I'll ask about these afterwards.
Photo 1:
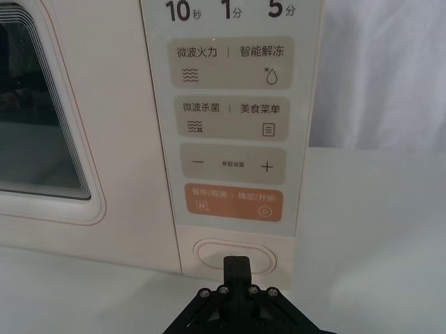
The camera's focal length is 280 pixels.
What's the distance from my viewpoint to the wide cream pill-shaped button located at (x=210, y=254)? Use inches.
Approximately 7.6 inches.
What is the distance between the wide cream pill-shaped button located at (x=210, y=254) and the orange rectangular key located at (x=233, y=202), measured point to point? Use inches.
Approximately 2.0 inches.
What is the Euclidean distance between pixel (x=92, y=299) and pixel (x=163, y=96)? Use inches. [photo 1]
Approximately 6.6 inches.
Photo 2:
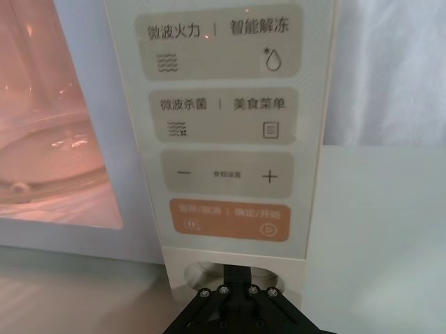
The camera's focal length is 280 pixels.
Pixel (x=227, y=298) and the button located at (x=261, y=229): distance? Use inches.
Approximately 1.6 inches.
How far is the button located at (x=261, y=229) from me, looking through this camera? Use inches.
Approximately 5.3 inches.
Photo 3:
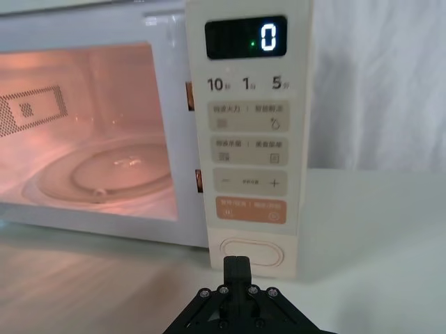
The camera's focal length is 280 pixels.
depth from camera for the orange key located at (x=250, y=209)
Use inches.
Approximately 9.0 inches.
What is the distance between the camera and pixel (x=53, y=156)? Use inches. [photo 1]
Approximately 7.3 inches.
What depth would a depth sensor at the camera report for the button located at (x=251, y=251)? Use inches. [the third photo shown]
Approximately 9.7 inches.
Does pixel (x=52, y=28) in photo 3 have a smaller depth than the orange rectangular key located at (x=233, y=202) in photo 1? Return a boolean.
False
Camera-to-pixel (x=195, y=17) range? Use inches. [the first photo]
Approximately 4.7 inches.
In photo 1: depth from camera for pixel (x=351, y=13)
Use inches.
Approximately 15.8 inches.
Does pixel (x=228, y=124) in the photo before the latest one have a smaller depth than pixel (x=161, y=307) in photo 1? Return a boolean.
True
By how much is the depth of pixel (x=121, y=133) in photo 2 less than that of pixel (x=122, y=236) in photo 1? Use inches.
3.2 inches.
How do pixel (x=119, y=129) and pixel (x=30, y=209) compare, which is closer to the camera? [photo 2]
Pixel (x=119, y=129).
